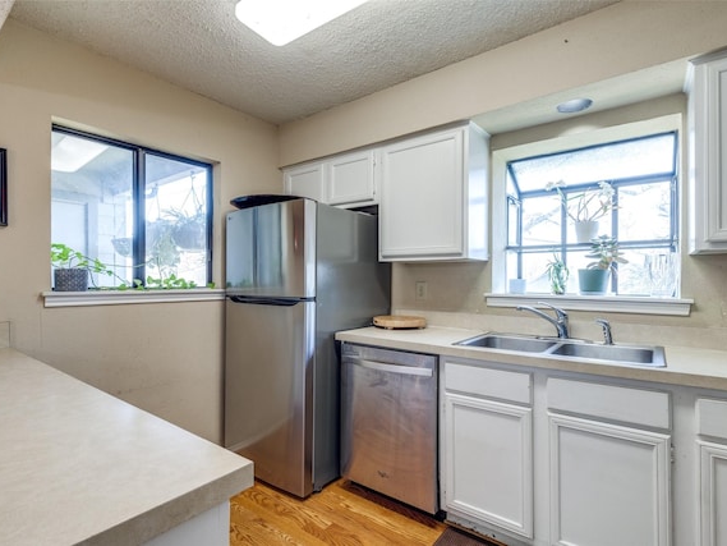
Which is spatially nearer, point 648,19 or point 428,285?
point 648,19

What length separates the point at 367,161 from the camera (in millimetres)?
2530

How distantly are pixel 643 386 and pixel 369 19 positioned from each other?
1.95 metres

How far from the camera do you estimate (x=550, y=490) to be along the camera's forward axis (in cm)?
154

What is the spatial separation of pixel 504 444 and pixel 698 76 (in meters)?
1.75

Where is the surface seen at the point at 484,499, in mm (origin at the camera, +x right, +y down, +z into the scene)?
(554, 1028, 1699)

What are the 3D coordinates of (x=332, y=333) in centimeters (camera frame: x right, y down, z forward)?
(-18, 35, 223)

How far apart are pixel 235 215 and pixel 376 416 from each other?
154cm

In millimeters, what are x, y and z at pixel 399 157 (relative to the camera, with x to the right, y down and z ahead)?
(229, -724, 2369)

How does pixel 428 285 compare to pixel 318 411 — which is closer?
pixel 318 411

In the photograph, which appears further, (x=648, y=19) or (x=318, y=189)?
(x=318, y=189)

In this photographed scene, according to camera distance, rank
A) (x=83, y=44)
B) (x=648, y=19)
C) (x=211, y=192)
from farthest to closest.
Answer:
(x=211, y=192) > (x=83, y=44) > (x=648, y=19)

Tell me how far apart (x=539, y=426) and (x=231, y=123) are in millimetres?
2665

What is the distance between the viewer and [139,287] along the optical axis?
2273mm

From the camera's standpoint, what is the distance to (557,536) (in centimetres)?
152

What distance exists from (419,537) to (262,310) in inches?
56.9

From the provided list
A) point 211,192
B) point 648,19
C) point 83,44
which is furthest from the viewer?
point 211,192

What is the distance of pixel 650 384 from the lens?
1349mm

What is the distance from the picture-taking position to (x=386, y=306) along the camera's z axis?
267 centimetres

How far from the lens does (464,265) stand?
7.94 feet

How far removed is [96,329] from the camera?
205cm

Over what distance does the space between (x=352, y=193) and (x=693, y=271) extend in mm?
1927

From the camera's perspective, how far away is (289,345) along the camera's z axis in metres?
2.15
